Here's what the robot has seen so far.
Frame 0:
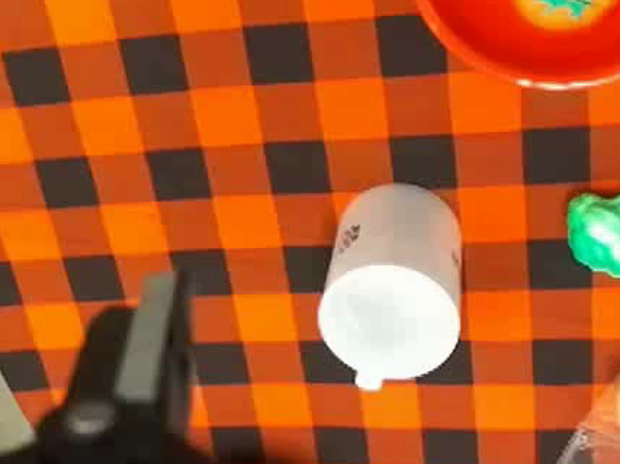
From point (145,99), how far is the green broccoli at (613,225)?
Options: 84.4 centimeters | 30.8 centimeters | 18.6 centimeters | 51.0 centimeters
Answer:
30.8 centimeters
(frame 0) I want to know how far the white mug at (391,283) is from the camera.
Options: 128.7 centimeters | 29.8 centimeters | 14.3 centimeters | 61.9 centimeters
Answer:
61.9 centimeters
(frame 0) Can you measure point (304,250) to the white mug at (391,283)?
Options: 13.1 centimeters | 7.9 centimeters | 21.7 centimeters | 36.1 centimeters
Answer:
13.1 centimeters
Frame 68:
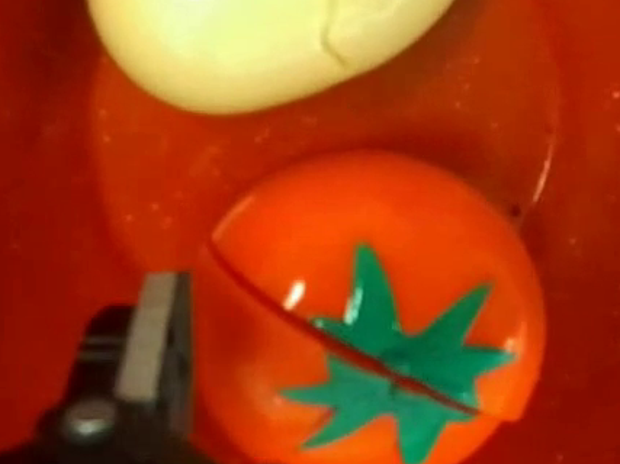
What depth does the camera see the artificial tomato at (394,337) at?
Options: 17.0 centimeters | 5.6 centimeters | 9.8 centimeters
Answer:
17.0 centimeters
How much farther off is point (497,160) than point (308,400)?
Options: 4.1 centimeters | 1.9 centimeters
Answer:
4.1 centimeters
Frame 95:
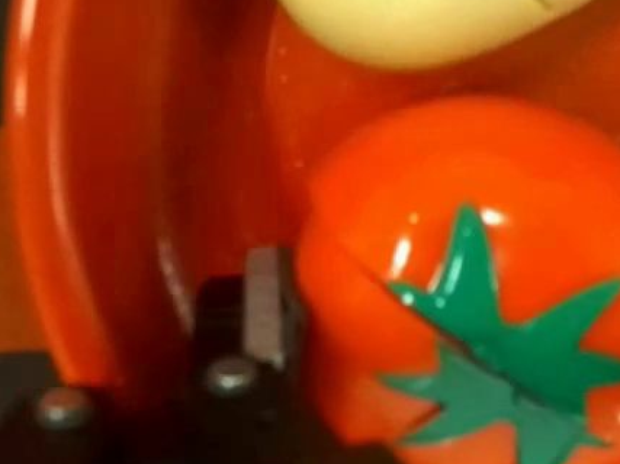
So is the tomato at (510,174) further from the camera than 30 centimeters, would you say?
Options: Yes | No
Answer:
No
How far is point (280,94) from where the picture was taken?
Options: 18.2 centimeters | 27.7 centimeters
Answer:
18.2 centimeters
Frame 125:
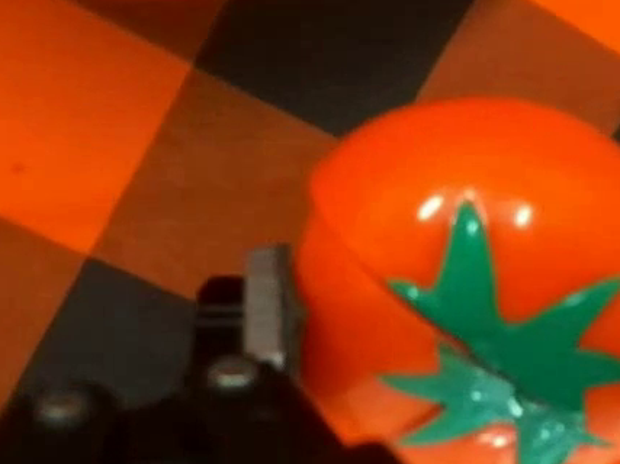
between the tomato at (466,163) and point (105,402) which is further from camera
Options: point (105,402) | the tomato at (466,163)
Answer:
the tomato at (466,163)
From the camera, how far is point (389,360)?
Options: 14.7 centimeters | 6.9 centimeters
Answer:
14.7 centimeters
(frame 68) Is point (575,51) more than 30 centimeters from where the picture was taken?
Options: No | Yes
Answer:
No
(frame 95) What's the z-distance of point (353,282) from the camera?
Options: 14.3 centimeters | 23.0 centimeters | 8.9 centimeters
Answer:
14.3 centimeters
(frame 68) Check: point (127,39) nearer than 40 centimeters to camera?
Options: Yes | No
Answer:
Yes
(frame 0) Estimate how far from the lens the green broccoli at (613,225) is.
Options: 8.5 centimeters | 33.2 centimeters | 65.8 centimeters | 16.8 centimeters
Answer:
65.8 centimeters
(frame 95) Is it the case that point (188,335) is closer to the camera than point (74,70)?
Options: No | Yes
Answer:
No
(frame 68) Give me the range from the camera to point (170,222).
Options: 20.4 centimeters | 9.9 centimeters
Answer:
20.4 centimeters
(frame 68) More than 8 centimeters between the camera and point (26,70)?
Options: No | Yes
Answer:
Yes
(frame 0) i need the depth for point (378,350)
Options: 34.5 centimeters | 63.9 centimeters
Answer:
63.9 centimeters
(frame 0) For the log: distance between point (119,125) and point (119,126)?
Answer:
0.1 centimeters
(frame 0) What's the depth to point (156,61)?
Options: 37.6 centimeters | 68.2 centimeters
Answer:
68.2 centimeters
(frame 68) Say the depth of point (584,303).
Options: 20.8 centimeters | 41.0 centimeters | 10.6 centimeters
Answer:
20.8 centimeters
